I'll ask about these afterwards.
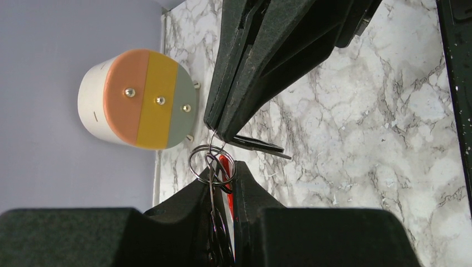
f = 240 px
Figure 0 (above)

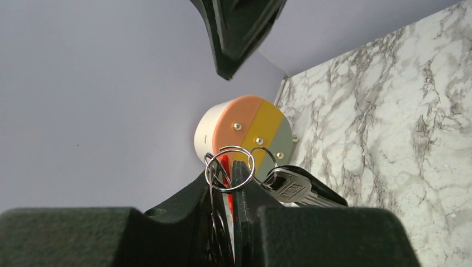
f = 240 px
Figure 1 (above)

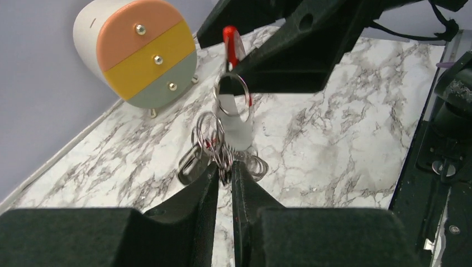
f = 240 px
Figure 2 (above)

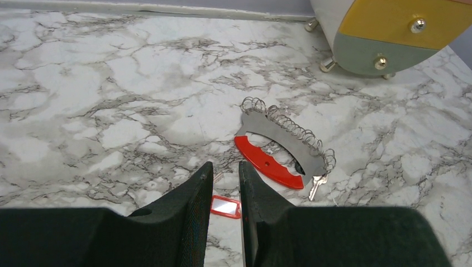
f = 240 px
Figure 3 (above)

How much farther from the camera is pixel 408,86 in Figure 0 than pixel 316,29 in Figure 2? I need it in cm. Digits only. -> 24.7
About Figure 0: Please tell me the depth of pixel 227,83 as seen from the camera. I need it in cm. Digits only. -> 11.0
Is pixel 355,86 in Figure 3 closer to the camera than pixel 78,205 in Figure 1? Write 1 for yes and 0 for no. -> 1
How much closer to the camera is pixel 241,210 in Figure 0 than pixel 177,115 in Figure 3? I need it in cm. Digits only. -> 27.2
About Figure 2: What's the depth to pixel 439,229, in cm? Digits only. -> 33.5
